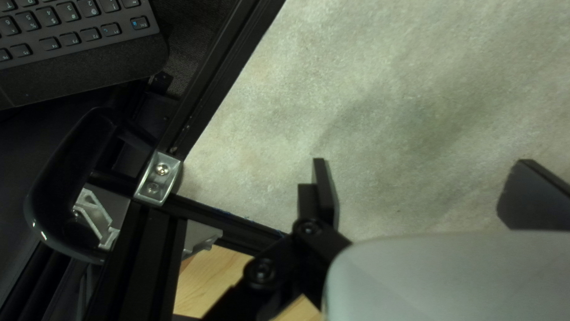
Query: Distance to point [351, 22] exceeds distance to point [399, 297] by how much (cm)? Answer in a sentence.
Result: In this image, point [351, 22] is behind point [399, 297] by roughly 11.5 centimeters.
Query: Tell me the distance between point [347, 131] and point [478, 74]. Report lengths in cm. Answer in a sentence.
Result: The real-world distance between point [347, 131] and point [478, 74] is approximately 9.6 centimeters.
Query: Is the gap between the camera and point [478, 74] smaller than 40 centimeters? Return a boolean.
Result: True
Query: distance camera point [351, 275]
Report lengths in cm. Answer in a sentence.
Result: Measured from the camera, point [351, 275] is 7.3 centimeters away.
Query: Quick sanity check: point [357, 173] more than 43 centimeters out from the camera? Return a boolean.
Result: False
Query: Depth order question: does point [347, 131] come after point [318, 187] going away from the camera? Return a boolean.
Result: True
